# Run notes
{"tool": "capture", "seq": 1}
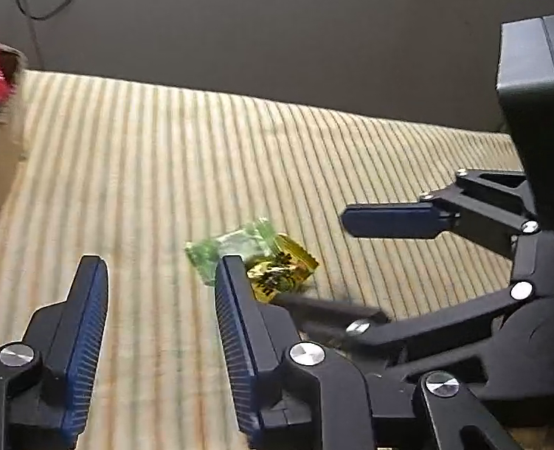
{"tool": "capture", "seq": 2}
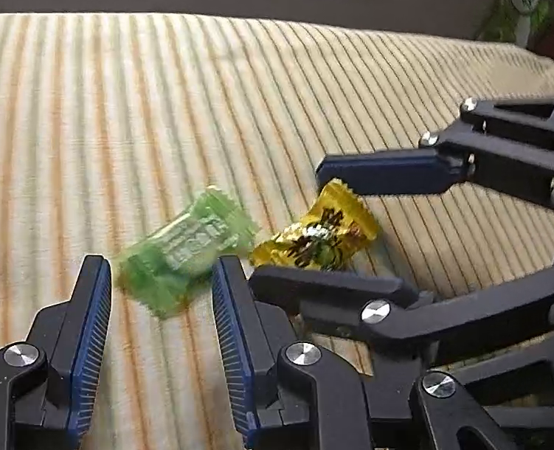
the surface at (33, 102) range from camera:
0.161 meters.
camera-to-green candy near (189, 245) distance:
0.148 meters.
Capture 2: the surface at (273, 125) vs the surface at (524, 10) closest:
The surface at (273, 125).
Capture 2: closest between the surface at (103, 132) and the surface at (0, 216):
The surface at (0, 216).
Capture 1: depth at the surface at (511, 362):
0.122 meters.
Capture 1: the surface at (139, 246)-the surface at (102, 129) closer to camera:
The surface at (139, 246).
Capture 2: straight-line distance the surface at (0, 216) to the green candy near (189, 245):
0.066 meters.
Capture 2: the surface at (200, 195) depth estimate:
0.167 meters.
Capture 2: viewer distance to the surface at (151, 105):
0.183 meters.
